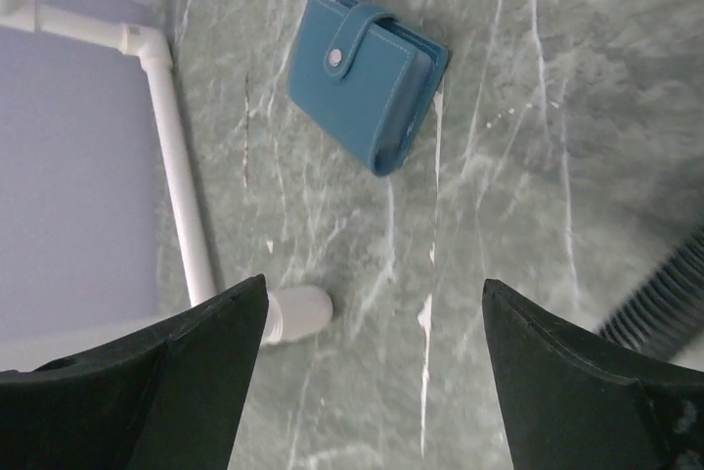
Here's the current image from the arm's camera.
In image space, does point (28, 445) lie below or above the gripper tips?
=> below
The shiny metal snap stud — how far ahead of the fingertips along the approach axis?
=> 14.8 cm
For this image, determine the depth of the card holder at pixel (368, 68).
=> 22.7 cm
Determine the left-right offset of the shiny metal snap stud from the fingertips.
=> 2.6 cm left
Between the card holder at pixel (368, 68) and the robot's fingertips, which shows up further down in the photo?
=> the robot's fingertips
